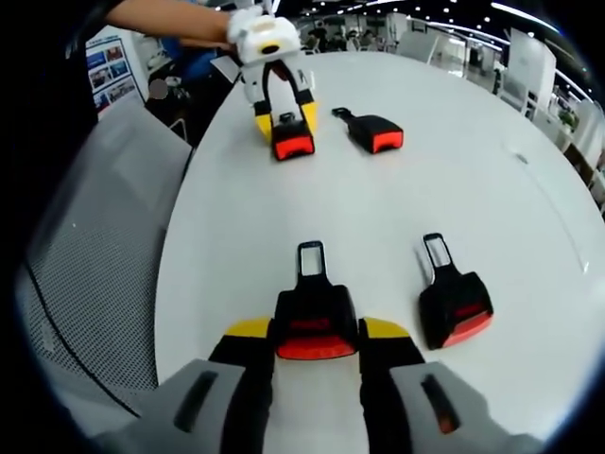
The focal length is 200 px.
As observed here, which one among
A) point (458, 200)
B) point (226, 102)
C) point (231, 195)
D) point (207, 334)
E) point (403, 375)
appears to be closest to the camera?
point (403, 375)

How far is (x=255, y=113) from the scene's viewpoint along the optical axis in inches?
9.08

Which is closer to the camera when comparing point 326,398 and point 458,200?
point 326,398

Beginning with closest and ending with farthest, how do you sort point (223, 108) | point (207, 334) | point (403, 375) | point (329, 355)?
1. point (403, 375)
2. point (329, 355)
3. point (207, 334)
4. point (223, 108)

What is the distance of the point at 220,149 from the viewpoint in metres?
0.294

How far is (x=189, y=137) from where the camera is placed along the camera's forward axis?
1410 mm

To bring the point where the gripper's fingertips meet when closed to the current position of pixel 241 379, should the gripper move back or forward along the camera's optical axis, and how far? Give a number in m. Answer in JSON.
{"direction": "back", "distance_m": 0.073}

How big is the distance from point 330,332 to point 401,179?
17.0 cm

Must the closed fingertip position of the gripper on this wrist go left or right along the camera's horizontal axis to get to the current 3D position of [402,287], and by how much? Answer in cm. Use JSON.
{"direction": "right", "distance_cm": 6.4}

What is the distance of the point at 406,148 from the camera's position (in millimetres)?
224

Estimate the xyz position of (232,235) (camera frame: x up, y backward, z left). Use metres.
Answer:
(-0.005, -0.184, 0.076)

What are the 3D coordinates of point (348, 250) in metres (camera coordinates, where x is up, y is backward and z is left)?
(-0.015, -0.158, -0.030)

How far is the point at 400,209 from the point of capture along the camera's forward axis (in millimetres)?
172

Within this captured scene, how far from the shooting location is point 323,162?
0.738ft

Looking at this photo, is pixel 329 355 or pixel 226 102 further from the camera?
pixel 226 102

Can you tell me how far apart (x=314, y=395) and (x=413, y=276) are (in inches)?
4.44

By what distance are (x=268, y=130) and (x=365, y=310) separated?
24.3cm

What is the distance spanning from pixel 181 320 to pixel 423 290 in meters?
0.205

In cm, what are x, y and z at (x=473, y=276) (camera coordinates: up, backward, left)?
(-3.2, -10.2, -11.3)

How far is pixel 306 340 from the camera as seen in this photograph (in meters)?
0.096

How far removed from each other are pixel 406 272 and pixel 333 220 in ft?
0.252

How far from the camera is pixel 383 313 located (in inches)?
4.92

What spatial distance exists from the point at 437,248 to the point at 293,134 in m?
0.196

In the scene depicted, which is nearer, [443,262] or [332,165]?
[443,262]

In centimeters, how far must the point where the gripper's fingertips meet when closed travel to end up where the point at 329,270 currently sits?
4.1

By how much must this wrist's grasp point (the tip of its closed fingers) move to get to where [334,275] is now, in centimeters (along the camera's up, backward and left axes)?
(2.8, -2.2, -1.4)

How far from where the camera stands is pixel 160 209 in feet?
0.767
